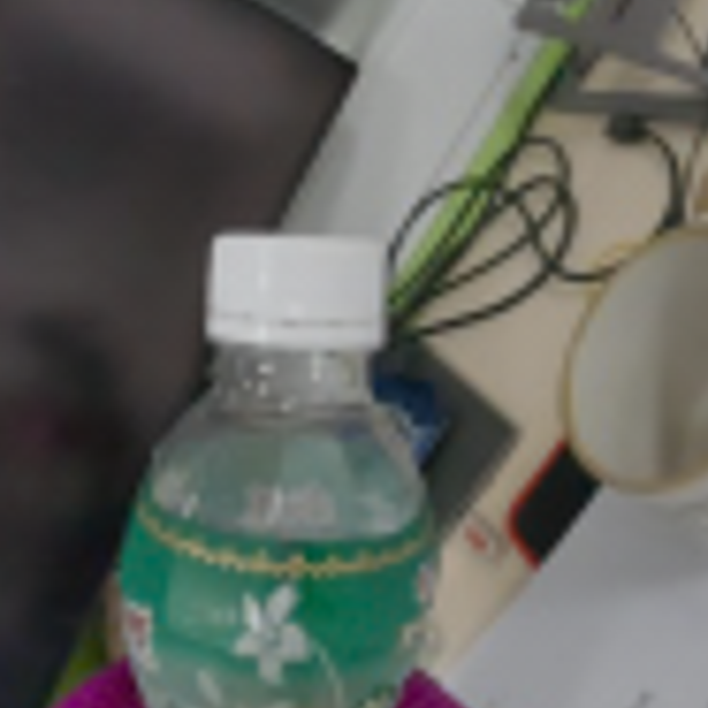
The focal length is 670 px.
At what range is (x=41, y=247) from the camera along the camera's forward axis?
1.100 feet

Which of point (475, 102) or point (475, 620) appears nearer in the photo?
point (475, 620)

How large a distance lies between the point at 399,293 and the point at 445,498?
19.1 cm

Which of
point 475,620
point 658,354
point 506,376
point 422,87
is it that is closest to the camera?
point 658,354

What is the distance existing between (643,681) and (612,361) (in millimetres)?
123

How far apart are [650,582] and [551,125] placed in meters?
0.360

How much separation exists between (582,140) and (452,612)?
325 mm

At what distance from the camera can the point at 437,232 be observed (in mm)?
512

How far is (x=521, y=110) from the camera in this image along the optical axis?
49.7 cm

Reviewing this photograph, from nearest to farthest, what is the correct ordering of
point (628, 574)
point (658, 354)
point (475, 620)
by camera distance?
point (658, 354) → point (628, 574) → point (475, 620)

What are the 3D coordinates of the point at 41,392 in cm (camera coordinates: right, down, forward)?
(-17.2, 2.0, 34.0)

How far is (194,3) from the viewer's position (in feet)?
1.187

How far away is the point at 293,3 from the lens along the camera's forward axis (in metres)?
0.453

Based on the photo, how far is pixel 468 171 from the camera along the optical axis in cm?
50.5

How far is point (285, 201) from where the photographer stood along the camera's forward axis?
39.7 centimetres

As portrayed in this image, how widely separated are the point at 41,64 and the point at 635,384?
343mm

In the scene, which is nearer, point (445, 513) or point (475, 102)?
point (445, 513)

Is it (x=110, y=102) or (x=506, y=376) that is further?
(x=506, y=376)

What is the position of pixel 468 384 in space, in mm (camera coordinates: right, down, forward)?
(73, 19, 418)

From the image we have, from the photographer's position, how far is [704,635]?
0.205 metres

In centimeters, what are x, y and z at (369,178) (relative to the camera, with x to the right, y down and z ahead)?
(1.4, -13.0, 48.7)

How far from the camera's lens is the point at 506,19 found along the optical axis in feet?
1.542

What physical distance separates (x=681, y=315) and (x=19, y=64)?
0.355 meters
